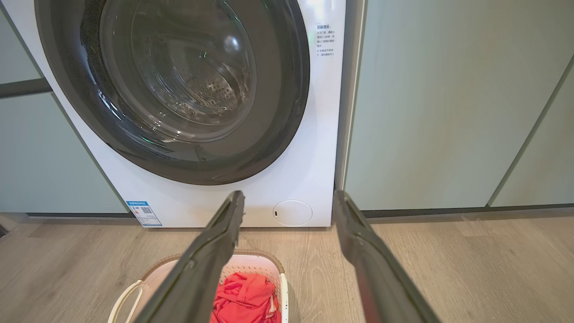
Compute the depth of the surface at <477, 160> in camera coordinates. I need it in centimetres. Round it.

53

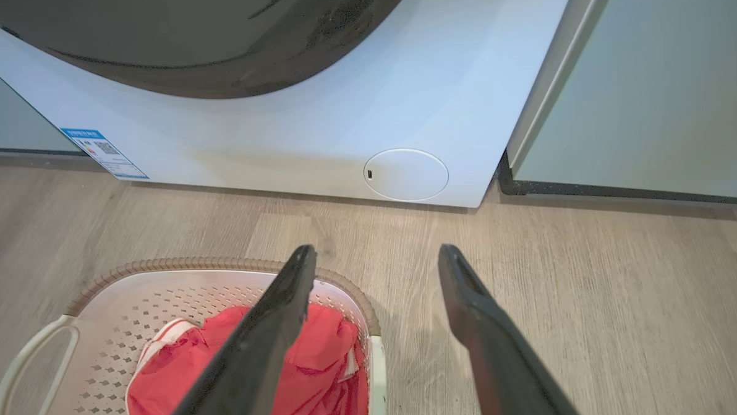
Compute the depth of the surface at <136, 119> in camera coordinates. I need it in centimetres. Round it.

37

